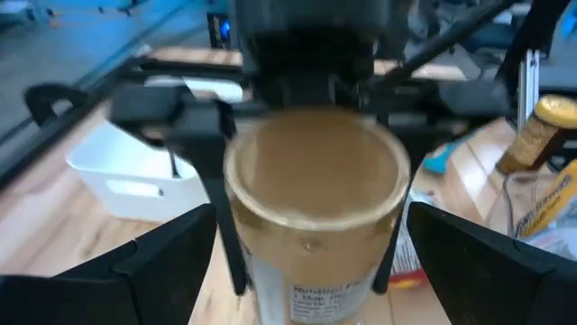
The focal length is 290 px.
**Give the straight-line distance between the gold lid near 555,107 and the tool tip. (Unit: cm) Reply in plain English.**
roughly 39.4 cm

**Work out how far the gripper fingertips are from the gold-lidded jar near 550,125. (Unit: cm) Reply in plain English.**
38.9 cm, roughly.

